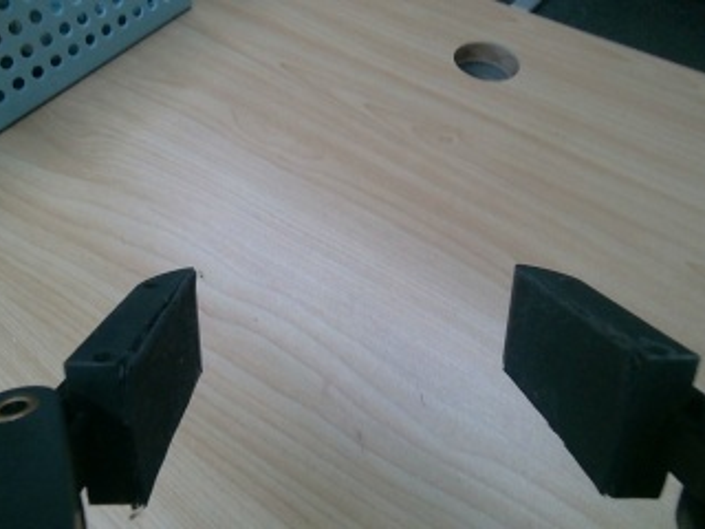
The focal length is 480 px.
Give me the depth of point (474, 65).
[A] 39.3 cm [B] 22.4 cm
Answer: A
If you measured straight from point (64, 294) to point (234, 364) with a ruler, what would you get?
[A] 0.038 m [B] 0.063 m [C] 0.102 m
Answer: C
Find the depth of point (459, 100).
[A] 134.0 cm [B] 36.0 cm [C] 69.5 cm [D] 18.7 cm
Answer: B
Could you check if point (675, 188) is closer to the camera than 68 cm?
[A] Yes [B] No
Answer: A
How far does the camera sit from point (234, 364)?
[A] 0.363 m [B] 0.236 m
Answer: B
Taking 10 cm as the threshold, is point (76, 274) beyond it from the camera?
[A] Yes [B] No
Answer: A
